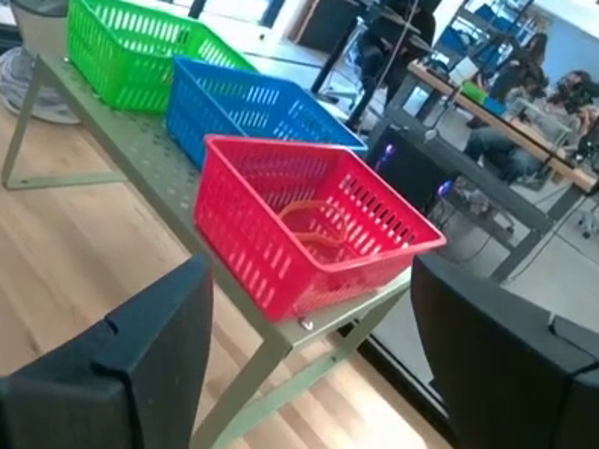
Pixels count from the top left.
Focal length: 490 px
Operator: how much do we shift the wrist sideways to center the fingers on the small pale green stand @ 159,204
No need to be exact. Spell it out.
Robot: Left by nine centimetres
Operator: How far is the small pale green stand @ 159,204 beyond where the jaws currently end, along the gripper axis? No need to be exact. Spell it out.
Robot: Twenty-one centimetres
